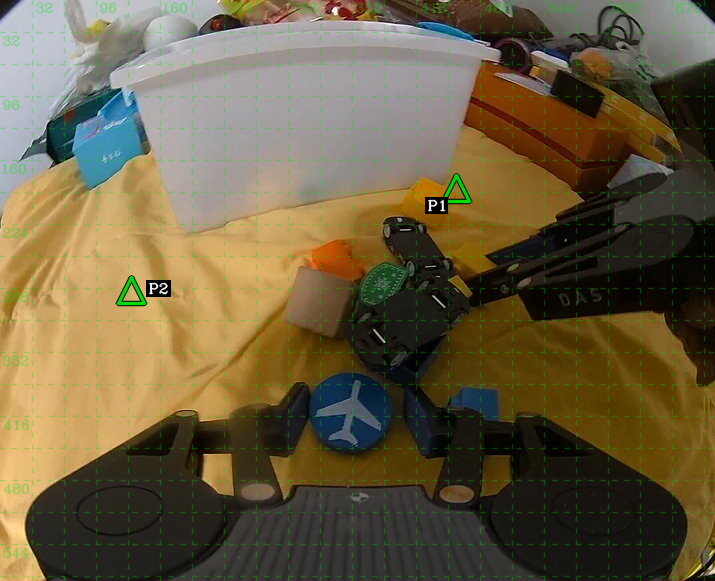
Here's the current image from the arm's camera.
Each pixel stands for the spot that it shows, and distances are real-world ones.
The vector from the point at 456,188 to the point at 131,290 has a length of 26.4 cm.
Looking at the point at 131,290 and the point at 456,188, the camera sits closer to the point at 131,290.
